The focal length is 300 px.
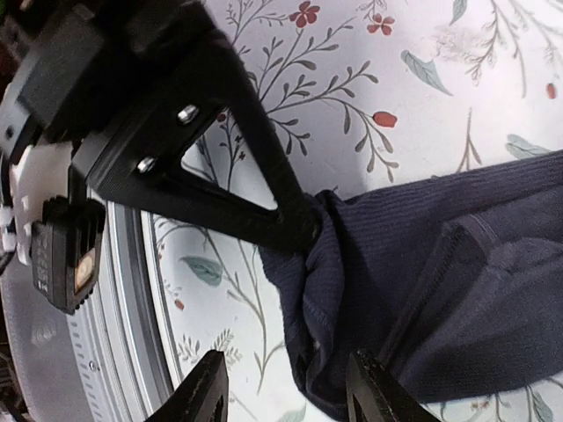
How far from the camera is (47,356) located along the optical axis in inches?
11.27

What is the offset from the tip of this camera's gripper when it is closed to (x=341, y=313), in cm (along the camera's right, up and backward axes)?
(2.5, 0.6, -3.4)

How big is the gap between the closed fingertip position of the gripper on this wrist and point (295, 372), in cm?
4.5

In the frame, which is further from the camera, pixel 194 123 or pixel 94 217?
pixel 94 217

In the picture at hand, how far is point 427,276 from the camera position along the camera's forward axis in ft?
0.37

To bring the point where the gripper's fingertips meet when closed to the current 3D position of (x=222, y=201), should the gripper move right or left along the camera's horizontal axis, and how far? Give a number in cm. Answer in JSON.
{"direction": "left", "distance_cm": 2.3}

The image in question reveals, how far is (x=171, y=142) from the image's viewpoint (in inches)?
3.56

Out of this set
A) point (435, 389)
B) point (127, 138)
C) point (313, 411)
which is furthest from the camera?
point (313, 411)

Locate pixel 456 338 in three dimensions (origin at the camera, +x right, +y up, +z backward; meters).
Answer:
(0.072, -0.054, -0.102)

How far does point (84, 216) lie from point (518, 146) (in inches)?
7.53

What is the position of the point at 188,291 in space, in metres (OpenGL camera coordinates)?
(-0.057, -0.050, -0.170)

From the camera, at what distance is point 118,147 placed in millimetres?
84

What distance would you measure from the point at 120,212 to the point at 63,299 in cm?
11.1

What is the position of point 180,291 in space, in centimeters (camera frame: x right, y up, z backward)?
(-6.3, -5.1, -17.3)

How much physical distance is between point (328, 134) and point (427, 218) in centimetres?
6.0

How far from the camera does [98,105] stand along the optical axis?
69 millimetres

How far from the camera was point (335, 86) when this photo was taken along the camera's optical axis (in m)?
0.14

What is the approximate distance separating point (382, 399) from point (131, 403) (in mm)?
235

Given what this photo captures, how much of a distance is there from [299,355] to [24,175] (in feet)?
0.47

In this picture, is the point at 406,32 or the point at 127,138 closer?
the point at 127,138

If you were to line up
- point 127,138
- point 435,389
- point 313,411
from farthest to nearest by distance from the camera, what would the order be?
point 313,411
point 435,389
point 127,138

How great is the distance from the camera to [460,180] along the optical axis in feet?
0.36

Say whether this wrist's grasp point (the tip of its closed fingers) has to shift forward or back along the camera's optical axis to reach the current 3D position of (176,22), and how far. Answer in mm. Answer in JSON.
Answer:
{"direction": "back", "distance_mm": 34}

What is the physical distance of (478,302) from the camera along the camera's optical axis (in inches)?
3.91

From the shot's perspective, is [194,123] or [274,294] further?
[274,294]

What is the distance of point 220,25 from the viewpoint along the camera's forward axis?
0.18m
